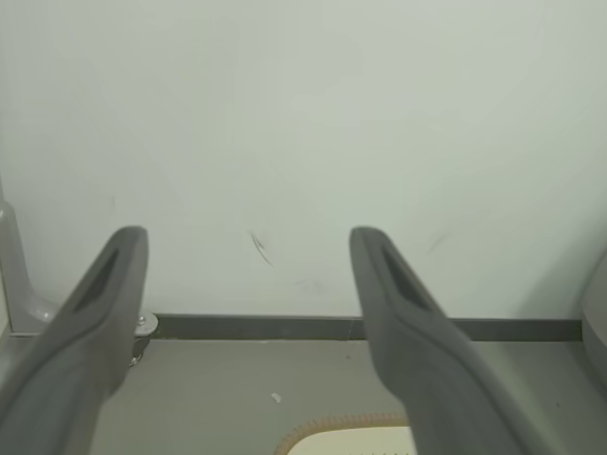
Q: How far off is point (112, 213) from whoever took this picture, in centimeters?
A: 67.0 cm
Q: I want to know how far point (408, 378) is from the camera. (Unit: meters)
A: 0.082 m
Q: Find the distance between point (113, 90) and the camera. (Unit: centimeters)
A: 58.2 cm
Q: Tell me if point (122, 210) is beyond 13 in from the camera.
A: yes
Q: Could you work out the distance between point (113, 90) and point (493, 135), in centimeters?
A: 48.4 cm
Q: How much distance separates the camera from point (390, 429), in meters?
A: 0.540 m
